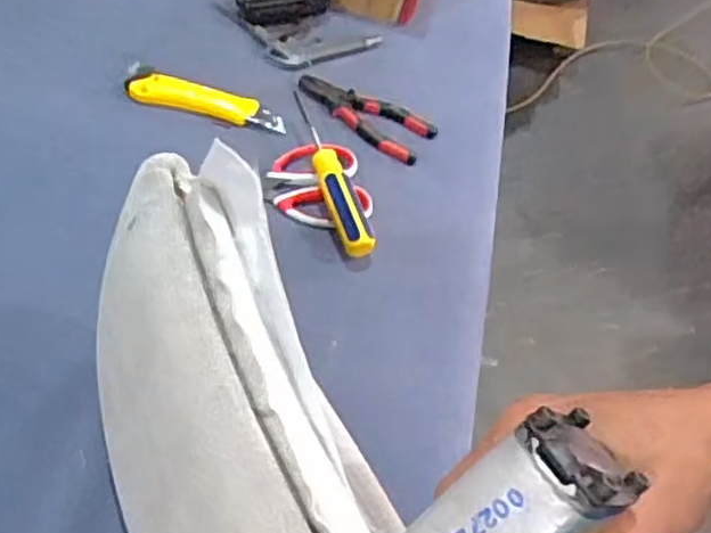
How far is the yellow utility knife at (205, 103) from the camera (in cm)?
78.0
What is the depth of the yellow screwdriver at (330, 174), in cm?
73.7
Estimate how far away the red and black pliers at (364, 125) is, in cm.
79.3
